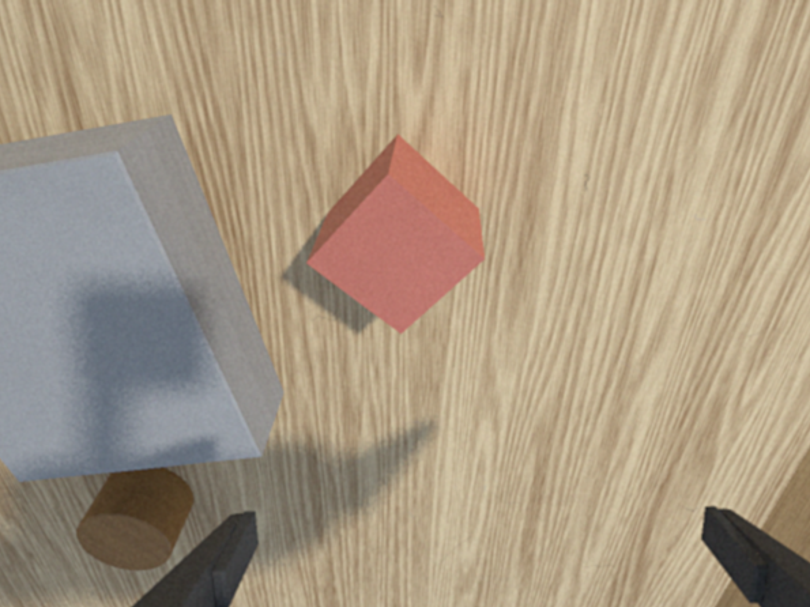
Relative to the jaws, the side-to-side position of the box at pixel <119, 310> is 105mm left.
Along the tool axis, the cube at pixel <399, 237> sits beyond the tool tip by 63mm.
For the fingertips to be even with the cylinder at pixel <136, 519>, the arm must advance 120mm.
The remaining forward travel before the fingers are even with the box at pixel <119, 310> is 73mm.
